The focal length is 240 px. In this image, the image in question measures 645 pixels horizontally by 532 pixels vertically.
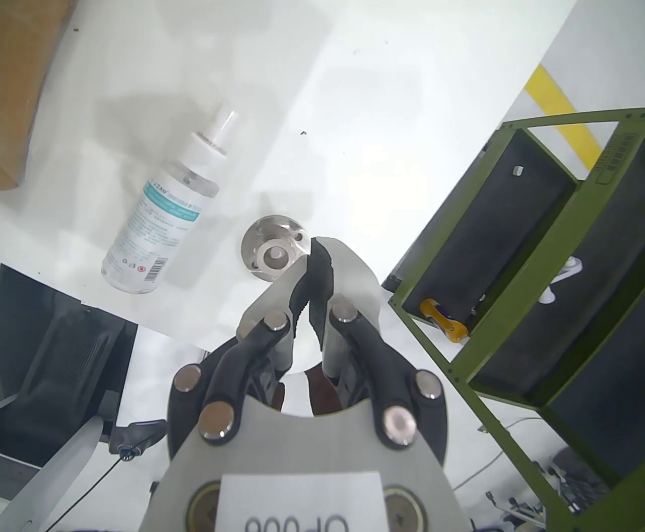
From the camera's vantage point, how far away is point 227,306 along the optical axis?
21.5 cm

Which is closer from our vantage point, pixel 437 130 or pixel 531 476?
pixel 437 130

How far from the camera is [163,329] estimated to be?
216 millimetres

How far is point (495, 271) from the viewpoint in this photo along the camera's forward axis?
0.860 meters

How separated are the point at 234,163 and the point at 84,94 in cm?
10.5

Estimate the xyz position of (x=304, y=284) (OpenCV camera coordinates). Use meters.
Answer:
(-0.004, 0.012, 0.108)

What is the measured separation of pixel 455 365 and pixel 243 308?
1.854 feet

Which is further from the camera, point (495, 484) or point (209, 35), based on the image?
point (495, 484)

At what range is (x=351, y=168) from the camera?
185mm

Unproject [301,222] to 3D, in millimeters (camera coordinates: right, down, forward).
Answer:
(-10, -27, 195)

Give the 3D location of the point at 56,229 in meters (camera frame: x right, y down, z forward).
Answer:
(-0.197, -0.021, 0.175)

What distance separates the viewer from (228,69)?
153mm

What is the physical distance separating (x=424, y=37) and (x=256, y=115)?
0.131 meters

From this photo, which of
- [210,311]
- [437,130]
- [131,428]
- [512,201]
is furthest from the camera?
[512,201]

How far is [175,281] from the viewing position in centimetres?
20.1

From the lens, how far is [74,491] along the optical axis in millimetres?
1150

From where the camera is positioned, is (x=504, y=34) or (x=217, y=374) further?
(x=504, y=34)

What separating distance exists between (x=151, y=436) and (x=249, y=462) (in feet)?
2.690

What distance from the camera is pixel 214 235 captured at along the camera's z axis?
0.191 meters

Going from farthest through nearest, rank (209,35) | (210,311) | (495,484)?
(495,484) → (210,311) → (209,35)

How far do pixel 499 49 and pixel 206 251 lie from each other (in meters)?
0.275

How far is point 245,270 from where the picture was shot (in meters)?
0.205

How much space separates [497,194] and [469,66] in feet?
2.561
